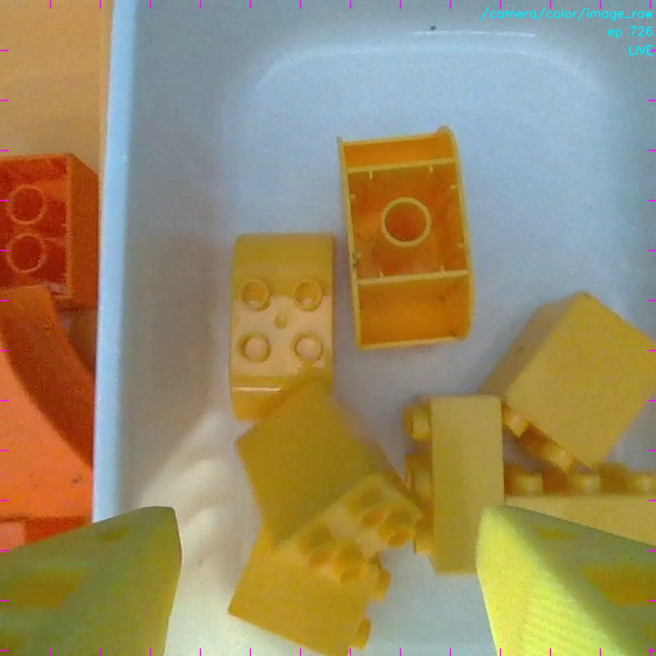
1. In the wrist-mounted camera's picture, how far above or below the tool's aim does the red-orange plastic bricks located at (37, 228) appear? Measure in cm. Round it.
Up by 3 cm
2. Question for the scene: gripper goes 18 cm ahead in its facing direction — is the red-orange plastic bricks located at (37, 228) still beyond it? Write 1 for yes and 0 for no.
0
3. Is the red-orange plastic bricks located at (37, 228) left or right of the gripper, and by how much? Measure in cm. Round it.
Left by 9 cm
